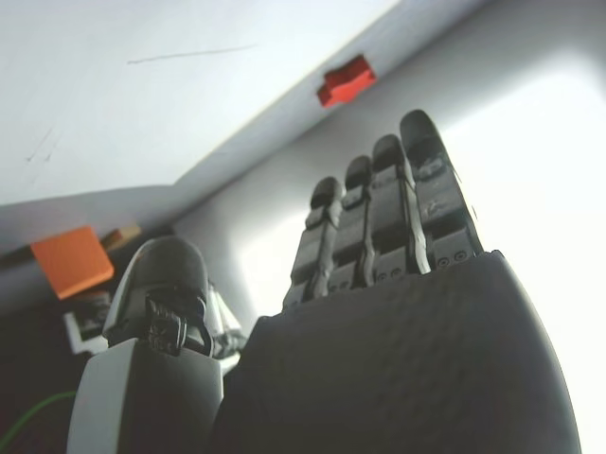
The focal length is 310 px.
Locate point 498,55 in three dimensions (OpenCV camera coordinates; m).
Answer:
(0.217, -0.232, 0.383)

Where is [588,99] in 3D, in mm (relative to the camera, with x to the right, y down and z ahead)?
(313, -168, 361)

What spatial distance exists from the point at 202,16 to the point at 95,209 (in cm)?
26.3

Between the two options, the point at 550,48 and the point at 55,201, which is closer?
the point at 55,201

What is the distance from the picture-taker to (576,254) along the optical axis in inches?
15.47

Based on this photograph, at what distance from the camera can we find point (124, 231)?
1.510ft

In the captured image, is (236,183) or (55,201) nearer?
(55,201)

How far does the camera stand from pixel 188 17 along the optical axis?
0.142 m

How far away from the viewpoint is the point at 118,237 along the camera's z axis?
45.7cm

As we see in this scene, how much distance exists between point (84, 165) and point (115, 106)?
0.236ft

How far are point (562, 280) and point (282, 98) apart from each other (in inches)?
16.22

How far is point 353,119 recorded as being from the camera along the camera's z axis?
46.1cm

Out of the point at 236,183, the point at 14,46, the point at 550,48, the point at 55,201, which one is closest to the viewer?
the point at 14,46

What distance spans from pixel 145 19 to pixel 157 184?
0.830ft

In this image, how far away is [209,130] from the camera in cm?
28.2

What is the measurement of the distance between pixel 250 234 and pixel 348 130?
0.820ft

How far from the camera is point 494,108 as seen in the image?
0.395 m

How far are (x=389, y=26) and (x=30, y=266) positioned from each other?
1.638 feet

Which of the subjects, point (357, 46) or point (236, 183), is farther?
point (236, 183)

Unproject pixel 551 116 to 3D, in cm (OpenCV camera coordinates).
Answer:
(27.7, -15.3, 37.6)

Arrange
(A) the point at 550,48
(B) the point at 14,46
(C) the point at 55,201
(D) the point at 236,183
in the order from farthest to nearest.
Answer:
(D) the point at 236,183
(A) the point at 550,48
(C) the point at 55,201
(B) the point at 14,46

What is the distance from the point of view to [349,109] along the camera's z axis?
0.460 m

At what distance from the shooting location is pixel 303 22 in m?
0.198
